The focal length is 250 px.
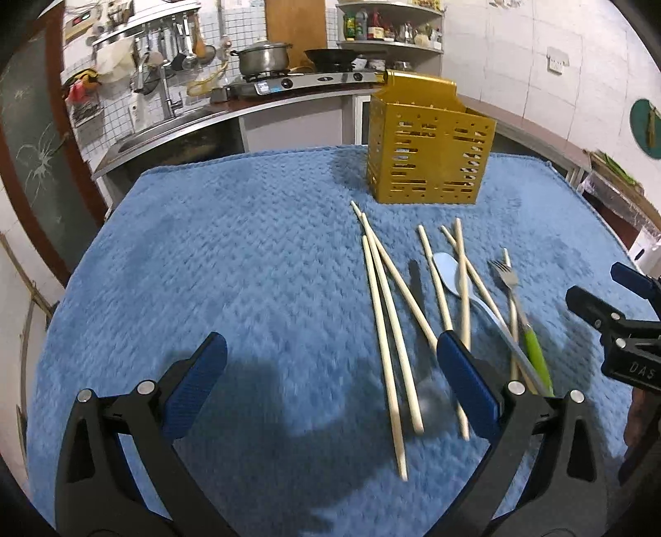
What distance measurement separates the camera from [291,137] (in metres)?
1.08

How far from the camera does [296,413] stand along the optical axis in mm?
149

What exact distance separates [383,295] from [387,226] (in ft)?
0.32

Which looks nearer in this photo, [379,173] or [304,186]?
[379,173]

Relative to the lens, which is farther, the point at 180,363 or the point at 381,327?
the point at 381,327

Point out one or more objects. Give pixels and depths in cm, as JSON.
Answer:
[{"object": "dark utensil", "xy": [416, 286], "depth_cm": 22.1}, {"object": "pale blue spoon", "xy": [451, 270], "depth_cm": 22.5}, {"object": "blue towel", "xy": [248, 255], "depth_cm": 25.2}, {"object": "green-handled fork", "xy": [512, 286], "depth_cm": 21.1}, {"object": "yellow slotted utensil holder", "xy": [429, 140], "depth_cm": 25.2}, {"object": "pot", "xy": [264, 57], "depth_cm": 84.6}]

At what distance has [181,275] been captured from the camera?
0.23 metres

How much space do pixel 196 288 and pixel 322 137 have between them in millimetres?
1179

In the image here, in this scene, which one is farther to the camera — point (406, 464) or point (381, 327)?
point (381, 327)

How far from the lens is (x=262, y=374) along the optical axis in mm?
168

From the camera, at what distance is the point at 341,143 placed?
1298mm

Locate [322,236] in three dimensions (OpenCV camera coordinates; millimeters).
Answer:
(-8, -28, 269)

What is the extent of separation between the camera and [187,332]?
190 mm

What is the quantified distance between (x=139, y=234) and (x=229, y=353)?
244mm

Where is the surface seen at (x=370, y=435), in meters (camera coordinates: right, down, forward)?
(0.026, 0.112, 0.137)

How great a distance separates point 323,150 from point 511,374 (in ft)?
1.45

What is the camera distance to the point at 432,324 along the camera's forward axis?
0.19 m

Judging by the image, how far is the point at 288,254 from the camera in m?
0.25
